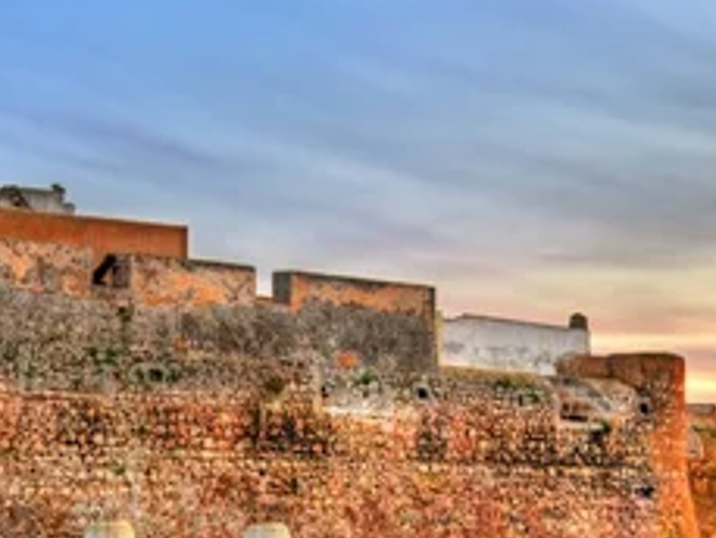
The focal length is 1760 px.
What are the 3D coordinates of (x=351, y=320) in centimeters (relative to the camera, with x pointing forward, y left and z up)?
(3024, 11, -89)

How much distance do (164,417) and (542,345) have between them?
20.6 meters

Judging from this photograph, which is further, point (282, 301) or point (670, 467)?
point (670, 467)

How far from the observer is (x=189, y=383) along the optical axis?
91.0 feet

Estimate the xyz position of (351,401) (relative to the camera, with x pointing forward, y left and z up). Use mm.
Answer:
(29779, 107, -2245)

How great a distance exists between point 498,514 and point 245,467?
18.3ft

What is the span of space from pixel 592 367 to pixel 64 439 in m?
12.6

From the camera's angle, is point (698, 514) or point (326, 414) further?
point (698, 514)

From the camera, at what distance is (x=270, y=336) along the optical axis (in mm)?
29038

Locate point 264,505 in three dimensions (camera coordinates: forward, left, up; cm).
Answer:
(2830, 151, -379)

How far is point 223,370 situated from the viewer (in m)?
28.1

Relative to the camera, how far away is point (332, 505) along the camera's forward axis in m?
29.2

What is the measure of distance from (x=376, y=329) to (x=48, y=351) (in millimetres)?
6468

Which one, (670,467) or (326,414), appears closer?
(326,414)

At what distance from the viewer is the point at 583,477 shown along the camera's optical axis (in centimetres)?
3304

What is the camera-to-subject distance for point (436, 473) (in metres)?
30.8

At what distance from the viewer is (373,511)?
97.6 feet

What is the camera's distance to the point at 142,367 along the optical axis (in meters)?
27.3

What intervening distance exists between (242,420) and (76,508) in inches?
132

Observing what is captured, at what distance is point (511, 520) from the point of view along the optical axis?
31.7 m

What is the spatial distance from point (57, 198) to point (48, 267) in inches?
147
